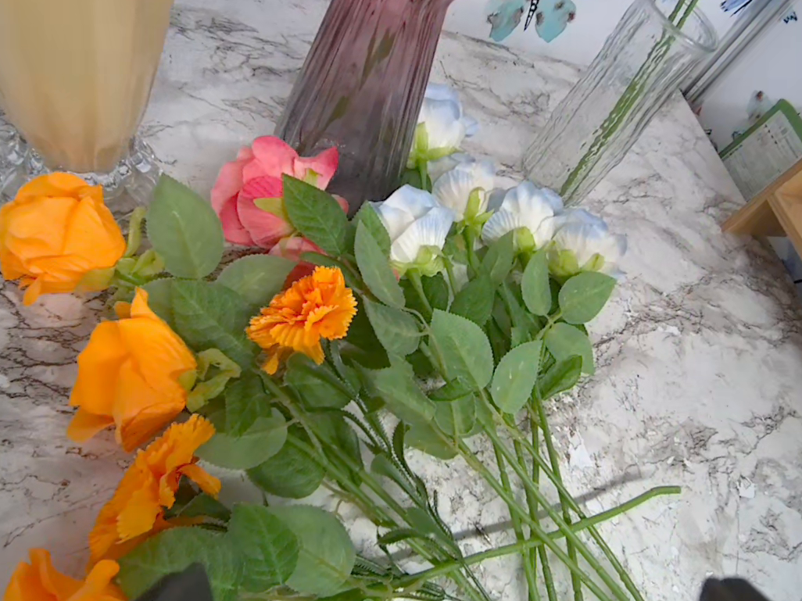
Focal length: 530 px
Q: If the orange rose @ 56,236 were slid sideways to the farther side edge of the photo, which edge would it reach, right or left?
A: right
Q: Would a person facing the camera see the purple vase to the left of the orange rose @ 56,236?
A: yes
Q: Someone who gets it wrong says the purple vase is on which side of the gripper in the camera view, left or right?
A: right
Q: If you crop this photo a little at a time from the bottom edge, which of the orange marigold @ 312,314 or the purple vase gets cut off first?
A: the orange marigold
Q: To tap the orange marigold on the edge farthest from the gripper, which edge should the gripper aim for, right or left as seen by the camera?
A: left
